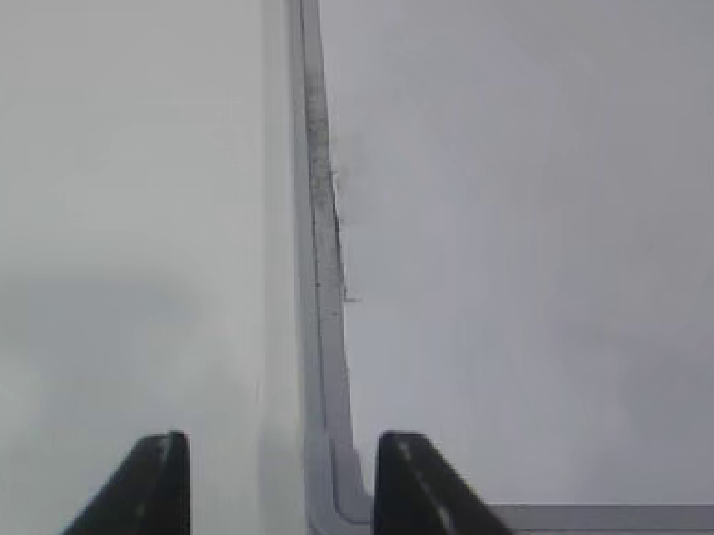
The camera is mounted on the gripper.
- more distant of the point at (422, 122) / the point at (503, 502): point at (422, 122)
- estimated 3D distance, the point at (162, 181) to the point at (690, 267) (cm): 24.7
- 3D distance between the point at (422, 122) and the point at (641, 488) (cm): 21.1
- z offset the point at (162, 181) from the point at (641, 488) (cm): 8.4
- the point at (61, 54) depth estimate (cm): 49.2
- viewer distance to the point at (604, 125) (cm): 48.1
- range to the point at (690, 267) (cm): 42.3
